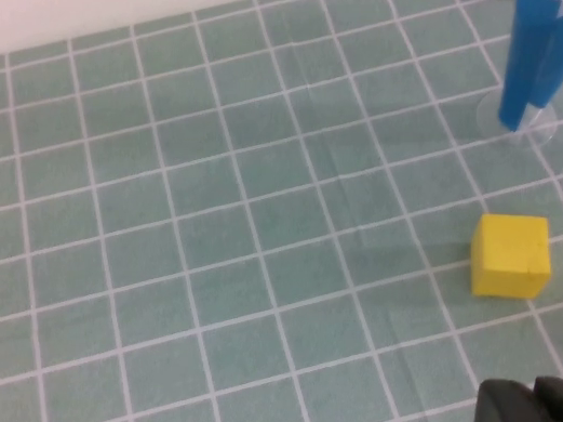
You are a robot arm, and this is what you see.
Camera-to-dark blue cone at pixel x=544, y=53 range, in millimeters? Number only.
Answer:
374
How broad is the yellow cube at pixel x=511, y=256, in millimeters? Number only.
Answer:
45
